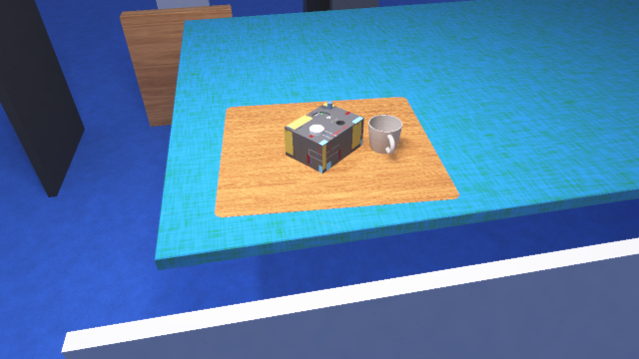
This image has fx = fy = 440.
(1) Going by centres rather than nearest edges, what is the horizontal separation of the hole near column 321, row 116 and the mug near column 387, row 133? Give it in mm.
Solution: About 136 mm
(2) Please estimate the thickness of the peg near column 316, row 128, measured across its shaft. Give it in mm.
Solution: About 29 mm
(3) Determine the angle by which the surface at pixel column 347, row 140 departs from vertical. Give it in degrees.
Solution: About 0 deg
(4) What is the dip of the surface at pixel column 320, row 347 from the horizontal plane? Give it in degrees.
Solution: About 90 deg
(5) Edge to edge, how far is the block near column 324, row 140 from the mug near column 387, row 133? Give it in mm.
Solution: About 10 mm
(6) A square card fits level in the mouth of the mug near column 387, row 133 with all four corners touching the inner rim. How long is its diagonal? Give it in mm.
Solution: About 68 mm
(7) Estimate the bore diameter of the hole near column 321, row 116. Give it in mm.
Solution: About 42 mm
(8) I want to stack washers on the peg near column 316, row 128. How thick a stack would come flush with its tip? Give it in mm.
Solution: About 9 mm
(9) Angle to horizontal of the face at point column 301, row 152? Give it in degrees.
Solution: About 90 deg
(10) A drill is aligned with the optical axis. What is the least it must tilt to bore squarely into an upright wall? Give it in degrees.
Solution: About 38 deg
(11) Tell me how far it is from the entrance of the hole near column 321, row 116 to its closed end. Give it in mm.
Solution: About 3 mm
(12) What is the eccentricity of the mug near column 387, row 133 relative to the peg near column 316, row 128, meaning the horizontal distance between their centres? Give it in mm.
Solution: About 153 mm
